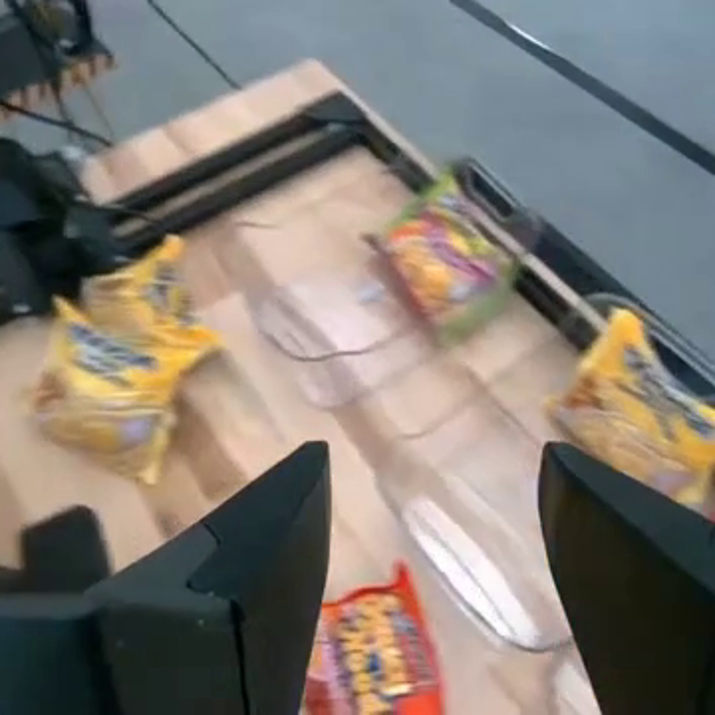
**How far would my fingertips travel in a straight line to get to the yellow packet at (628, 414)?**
Measured at the fingertips, my distance to the yellow packet at (628, 414) is 435 millimeters.

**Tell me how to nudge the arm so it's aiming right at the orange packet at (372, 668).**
The end effector points straight at the orange packet at (372, 668) after shifting 15 millimeters left and 294 millimeters down.

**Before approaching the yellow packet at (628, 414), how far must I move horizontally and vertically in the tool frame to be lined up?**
The sideways and vertical offset from the gripper's axis to the yellow packet at (628, 414) is 185 millimeters right and 159 millimeters down.

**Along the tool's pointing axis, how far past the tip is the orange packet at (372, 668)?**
The fingertips would draw level with the orange packet at (372, 668) after a forward move of 238 millimeters.

